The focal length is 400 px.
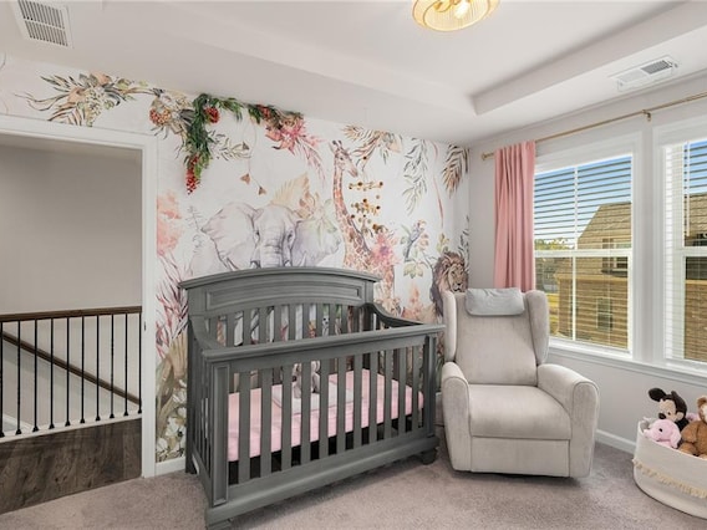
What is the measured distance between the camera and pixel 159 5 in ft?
5.84

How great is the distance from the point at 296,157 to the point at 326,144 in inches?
10.8

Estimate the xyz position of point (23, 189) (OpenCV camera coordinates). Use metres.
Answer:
(-3.06, -0.70, 3.66)

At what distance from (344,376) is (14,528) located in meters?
1.69

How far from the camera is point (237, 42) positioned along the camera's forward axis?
1.99 metres

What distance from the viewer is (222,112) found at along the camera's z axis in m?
2.54

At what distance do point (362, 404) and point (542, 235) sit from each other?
203 cm

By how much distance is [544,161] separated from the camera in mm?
3121

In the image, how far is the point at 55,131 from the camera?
6.87ft

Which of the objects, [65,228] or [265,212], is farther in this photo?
[65,228]

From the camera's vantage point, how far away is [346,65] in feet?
7.58

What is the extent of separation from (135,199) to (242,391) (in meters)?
3.16

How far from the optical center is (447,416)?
2275 millimetres

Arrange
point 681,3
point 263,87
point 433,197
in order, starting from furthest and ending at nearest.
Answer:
point 433,197
point 263,87
point 681,3

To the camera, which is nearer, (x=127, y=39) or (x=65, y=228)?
(x=127, y=39)

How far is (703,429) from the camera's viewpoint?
2.02 metres

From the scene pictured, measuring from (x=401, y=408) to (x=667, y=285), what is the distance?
1.83m

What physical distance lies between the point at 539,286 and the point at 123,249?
157 inches

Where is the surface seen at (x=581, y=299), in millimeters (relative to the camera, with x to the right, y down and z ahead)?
(1719, 257, 2972)

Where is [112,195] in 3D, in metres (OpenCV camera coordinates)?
(-2.46, -0.70, 4.03)

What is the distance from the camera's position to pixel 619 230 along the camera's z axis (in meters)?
2.72

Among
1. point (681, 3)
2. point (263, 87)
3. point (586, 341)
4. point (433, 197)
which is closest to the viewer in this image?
point (681, 3)

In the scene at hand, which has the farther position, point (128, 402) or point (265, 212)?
point (128, 402)
